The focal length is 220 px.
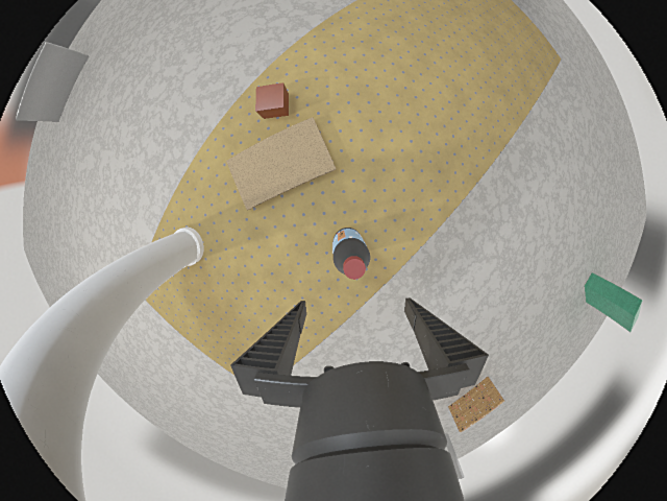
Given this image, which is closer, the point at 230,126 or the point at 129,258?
the point at 129,258

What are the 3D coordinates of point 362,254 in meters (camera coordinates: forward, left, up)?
(0.324, -0.042, -0.005)

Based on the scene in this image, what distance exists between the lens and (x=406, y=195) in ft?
1.405

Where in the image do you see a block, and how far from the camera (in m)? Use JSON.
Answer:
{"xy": [272, 100], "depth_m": 0.329}

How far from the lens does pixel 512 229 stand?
1.138m

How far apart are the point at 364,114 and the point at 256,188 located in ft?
0.850

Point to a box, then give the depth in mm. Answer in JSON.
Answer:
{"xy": [280, 163], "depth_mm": 392}

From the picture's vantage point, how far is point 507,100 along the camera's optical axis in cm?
35.1

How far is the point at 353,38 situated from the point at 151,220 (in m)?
1.506

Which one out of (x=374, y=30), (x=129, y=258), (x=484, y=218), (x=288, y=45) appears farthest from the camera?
(x=484, y=218)

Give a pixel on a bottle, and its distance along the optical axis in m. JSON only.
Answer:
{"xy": [350, 252], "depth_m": 0.321}

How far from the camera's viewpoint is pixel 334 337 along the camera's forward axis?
4.382 ft

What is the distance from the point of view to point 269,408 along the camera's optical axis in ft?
5.185

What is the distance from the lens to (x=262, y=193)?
408mm

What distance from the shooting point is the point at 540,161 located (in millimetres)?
998

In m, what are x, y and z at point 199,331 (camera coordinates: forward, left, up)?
(0.526, 0.382, -0.230)

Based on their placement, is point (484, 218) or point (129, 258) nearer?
point (129, 258)

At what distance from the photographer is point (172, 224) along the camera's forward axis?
0.443 meters

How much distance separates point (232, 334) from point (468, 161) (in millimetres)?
718

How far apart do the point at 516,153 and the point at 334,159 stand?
1.395m
